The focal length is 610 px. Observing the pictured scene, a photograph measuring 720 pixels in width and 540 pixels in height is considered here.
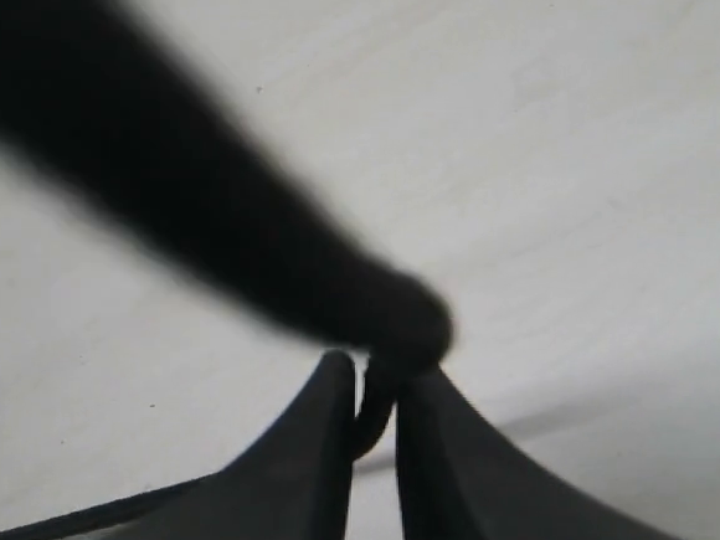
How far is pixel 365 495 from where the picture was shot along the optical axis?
0.224m

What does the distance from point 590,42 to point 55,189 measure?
0.272 metres

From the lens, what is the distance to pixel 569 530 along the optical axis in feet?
0.207

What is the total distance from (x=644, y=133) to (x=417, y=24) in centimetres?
10.6

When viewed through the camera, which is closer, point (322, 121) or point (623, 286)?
point (623, 286)

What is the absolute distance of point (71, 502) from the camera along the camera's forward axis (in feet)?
0.904

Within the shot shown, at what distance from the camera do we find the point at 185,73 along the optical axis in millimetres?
312

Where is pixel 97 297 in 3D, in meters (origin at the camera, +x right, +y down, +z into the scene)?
(-0.127, 0.013, 0.299)

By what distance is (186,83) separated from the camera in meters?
0.310

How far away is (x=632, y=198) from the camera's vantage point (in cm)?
21.1

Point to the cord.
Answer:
(378, 409)

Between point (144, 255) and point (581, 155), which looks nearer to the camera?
point (581, 155)

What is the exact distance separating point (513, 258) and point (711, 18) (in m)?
0.108

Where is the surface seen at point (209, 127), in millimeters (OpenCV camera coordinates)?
(-73, -70, 297)

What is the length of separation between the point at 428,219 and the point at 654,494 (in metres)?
0.119

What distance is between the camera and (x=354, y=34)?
276mm

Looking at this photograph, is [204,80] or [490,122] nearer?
[490,122]

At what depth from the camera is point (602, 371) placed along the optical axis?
0.203m
